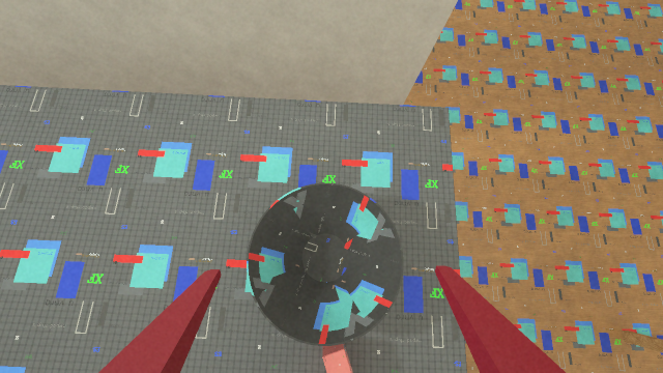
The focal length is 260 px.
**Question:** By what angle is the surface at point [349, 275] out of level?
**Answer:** 50 degrees

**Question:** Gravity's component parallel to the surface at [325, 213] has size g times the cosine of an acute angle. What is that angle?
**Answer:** 38 degrees

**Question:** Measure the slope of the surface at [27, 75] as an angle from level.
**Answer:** 90 degrees

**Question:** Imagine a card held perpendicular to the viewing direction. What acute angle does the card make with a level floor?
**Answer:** 14 degrees

